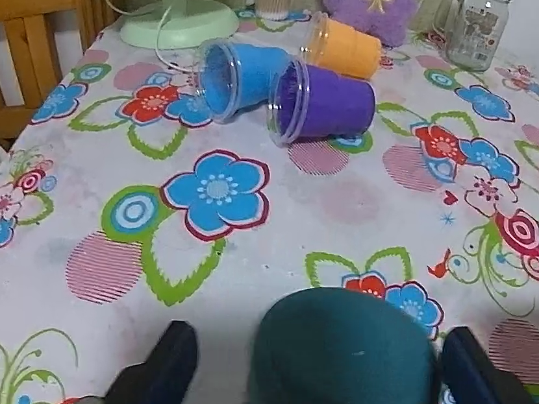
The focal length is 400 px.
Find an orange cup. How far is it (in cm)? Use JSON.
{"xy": [336, 45], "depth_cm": 40.5}
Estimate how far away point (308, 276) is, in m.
0.262
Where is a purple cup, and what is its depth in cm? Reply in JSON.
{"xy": [313, 101], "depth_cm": 30.9}
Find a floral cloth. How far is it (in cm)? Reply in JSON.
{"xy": [130, 215], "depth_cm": 27.3}
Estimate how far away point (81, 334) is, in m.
0.206
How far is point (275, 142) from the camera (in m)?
0.350
